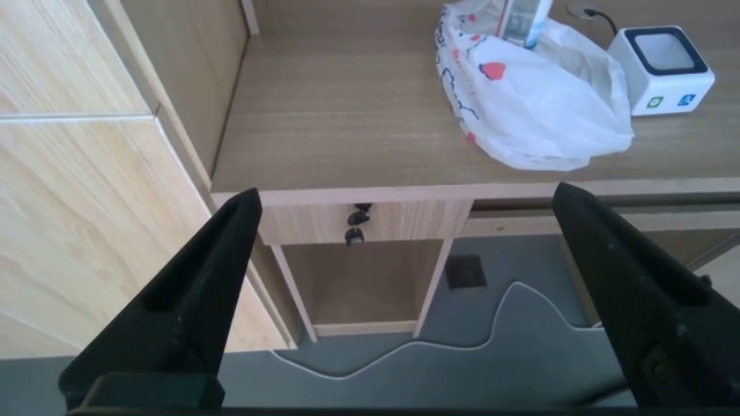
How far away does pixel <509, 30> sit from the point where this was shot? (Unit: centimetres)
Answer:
around 48.5 cm
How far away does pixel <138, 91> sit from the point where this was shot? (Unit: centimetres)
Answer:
around 32.7 cm
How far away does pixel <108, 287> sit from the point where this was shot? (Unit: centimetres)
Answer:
around 63.2 cm
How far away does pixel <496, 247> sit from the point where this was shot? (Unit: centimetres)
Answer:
around 121.2 cm
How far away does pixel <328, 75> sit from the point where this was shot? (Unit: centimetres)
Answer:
around 55.9 cm
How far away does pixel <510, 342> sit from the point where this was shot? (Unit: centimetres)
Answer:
around 105.2 cm
